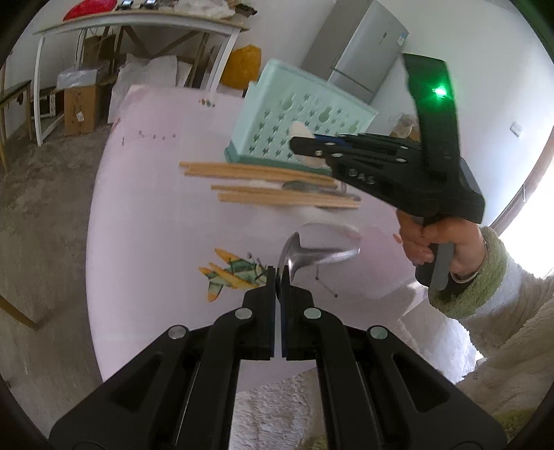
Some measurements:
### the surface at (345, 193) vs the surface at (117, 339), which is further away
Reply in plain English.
Of the surface at (345, 193) and the surface at (117, 339), the one farther from the camera is the surface at (345, 193).

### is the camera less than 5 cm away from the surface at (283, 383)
Nope.

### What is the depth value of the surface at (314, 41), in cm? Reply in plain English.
The distance from the camera to the surface at (314, 41) is 160.0 cm.

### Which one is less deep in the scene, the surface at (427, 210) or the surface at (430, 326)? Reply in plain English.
Of the surface at (430, 326) and the surface at (427, 210), the one nearer the lens is the surface at (427, 210).

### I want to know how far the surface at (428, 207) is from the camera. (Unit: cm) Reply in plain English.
Along the camera's viewing axis, the surface at (428, 207) is 10.5 cm out.

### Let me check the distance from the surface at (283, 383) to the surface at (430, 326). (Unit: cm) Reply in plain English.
The surface at (283, 383) and the surface at (430, 326) sit about 24.8 cm from each other.

